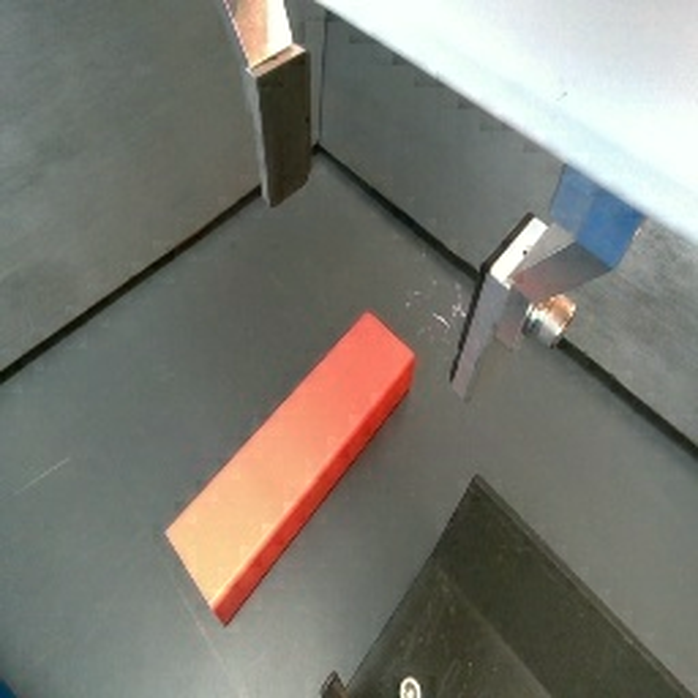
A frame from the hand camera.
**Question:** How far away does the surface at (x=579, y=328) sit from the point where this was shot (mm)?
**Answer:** 280

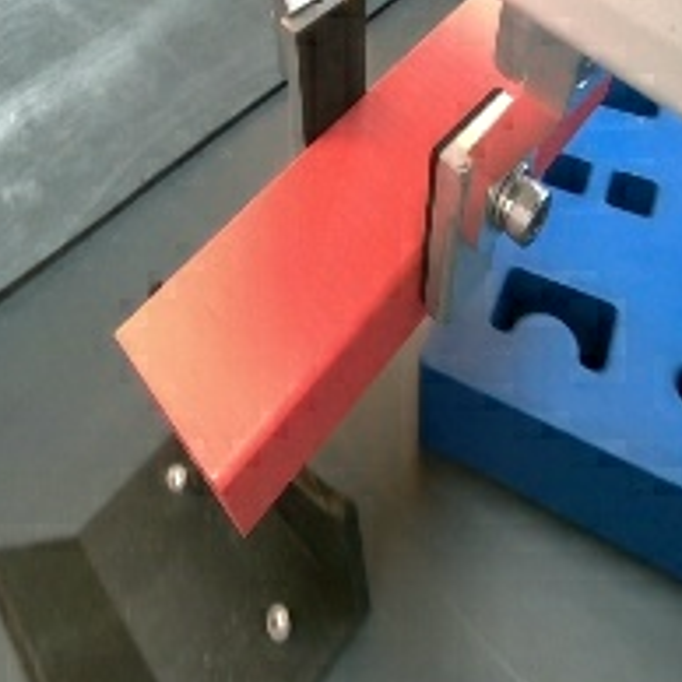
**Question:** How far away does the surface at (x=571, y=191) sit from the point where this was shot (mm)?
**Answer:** 300

